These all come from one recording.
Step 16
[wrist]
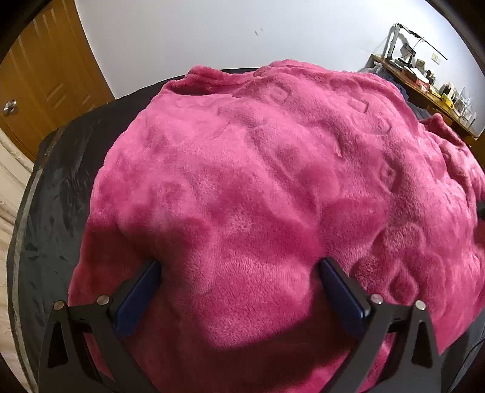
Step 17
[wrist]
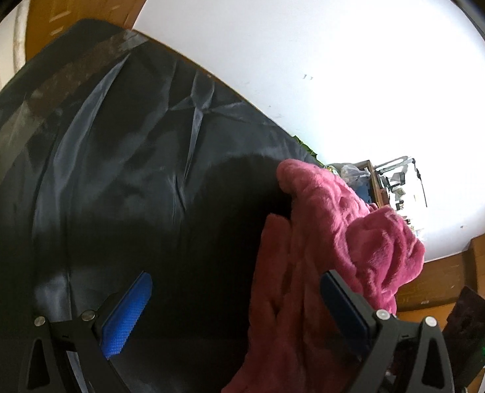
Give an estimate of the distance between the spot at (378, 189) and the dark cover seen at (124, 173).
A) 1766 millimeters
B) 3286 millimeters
A

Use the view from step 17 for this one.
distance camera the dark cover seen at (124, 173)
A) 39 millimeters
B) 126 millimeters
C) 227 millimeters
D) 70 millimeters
B

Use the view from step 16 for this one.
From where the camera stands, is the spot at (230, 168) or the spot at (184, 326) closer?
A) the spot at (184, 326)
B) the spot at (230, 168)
A

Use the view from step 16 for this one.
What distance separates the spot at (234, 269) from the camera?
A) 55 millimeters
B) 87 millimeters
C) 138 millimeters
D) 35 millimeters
B

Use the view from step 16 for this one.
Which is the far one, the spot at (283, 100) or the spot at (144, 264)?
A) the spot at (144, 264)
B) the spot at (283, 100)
B

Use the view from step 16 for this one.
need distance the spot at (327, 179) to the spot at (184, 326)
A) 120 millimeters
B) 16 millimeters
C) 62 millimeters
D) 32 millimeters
A

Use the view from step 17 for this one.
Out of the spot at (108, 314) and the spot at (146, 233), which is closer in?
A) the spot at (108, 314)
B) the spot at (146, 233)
A

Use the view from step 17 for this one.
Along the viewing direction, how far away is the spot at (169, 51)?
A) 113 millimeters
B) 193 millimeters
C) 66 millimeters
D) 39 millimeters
B

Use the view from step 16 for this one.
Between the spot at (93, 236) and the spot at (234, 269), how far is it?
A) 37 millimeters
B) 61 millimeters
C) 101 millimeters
C

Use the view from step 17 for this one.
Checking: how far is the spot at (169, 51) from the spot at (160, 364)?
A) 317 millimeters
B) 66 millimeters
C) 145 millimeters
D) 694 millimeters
A

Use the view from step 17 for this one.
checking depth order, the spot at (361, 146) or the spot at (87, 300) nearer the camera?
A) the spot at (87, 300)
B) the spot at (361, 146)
A

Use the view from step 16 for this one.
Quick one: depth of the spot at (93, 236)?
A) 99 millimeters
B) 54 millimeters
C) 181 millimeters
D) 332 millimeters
A

